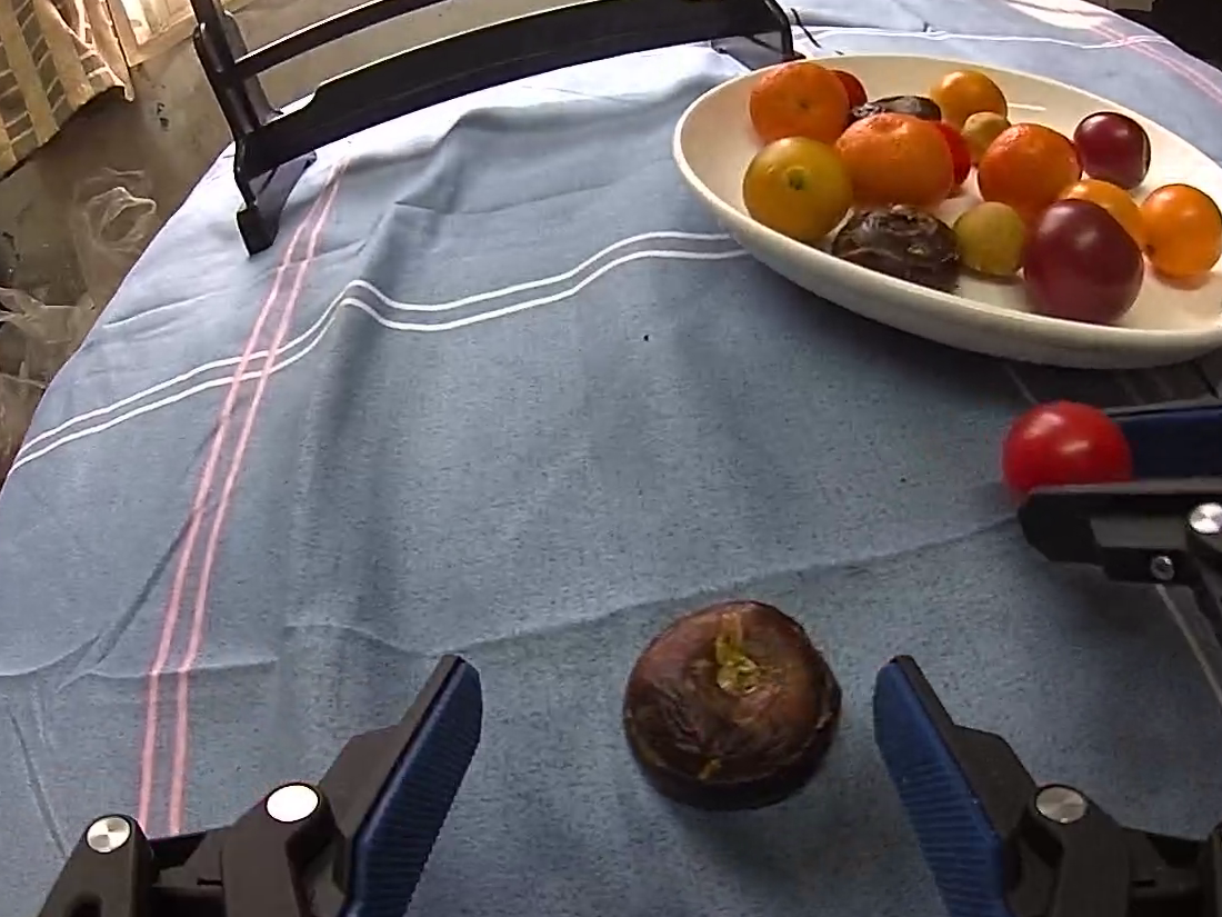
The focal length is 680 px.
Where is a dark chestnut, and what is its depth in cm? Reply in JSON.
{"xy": [731, 699], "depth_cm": 12.0}
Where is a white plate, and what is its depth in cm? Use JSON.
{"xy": [1188, 334], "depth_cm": 14.6}
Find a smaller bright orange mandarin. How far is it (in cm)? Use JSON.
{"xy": [799, 98], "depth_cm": 25.2}
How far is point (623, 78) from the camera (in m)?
0.405
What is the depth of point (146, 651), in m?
0.161
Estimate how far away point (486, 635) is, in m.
0.155
